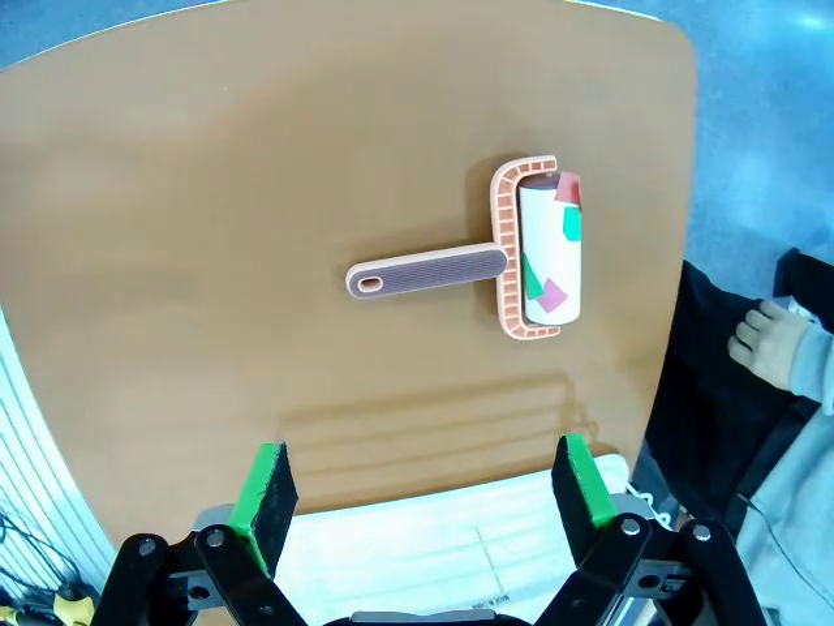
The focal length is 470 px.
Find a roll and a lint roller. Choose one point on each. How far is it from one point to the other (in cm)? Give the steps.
Roll: pixel (551, 222), depth ≈ 31.0 cm
Lint roller: pixel (534, 254), depth ≈ 32.5 cm
Difference across the image ≈ 2.3 cm
Depth difference = 32.5 − 31.0 = 1.5 cm
Distance = √(difference across the image² + depth difference²) = √(2.3² + 1.5²) = 2.7 cm
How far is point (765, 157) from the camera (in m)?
1.22
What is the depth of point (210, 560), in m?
0.09
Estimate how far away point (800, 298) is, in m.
1.33
